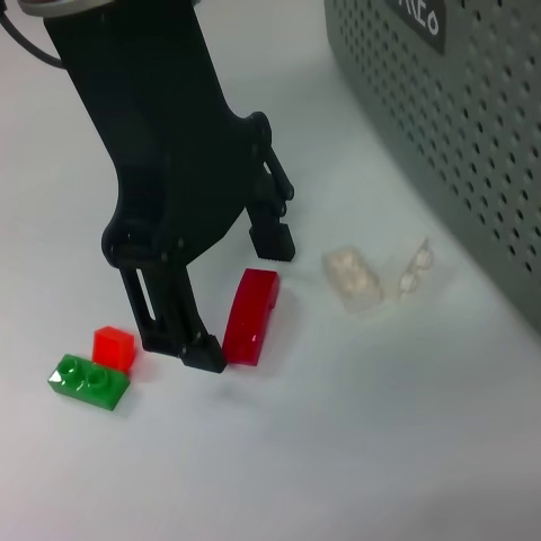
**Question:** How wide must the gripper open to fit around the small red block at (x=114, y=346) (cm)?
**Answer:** 2.0

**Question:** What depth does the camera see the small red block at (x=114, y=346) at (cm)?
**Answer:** 30.5

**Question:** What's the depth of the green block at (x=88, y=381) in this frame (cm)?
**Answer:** 29.7

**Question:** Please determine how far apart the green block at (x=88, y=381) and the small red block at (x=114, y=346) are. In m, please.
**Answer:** 0.019

